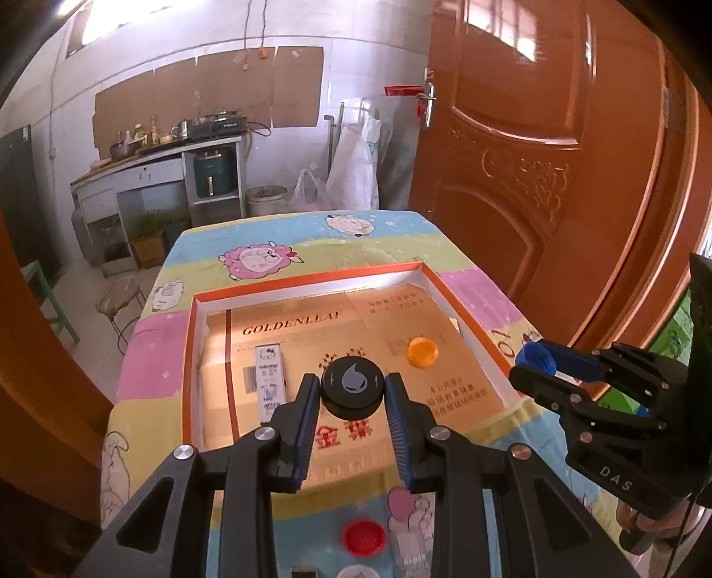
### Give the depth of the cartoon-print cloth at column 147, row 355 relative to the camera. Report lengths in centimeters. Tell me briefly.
That's 24.0 centimeters.

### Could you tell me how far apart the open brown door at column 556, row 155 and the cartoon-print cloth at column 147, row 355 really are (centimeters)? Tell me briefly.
Looks like 79.8 centimeters.

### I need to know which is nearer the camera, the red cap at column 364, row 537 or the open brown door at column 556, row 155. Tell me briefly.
The red cap.

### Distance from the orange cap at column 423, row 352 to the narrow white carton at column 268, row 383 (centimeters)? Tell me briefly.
It's about 15.0 centimeters.

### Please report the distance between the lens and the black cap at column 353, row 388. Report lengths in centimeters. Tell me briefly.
11.6 centimeters from the camera.

